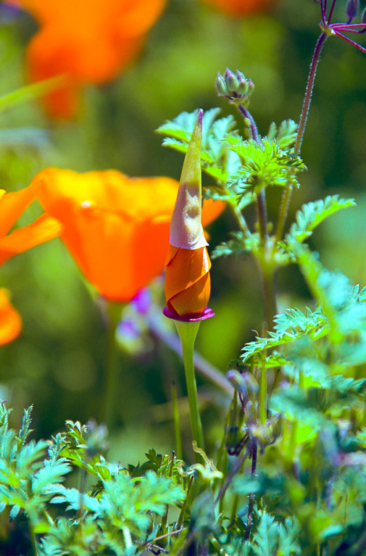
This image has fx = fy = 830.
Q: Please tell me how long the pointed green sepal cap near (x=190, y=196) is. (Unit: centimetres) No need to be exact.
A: Approximately 2 cm.
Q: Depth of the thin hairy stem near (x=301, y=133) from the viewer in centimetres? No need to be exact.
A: Approximately 15 cm.
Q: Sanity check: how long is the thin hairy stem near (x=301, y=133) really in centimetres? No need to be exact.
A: Approximately 5 cm.
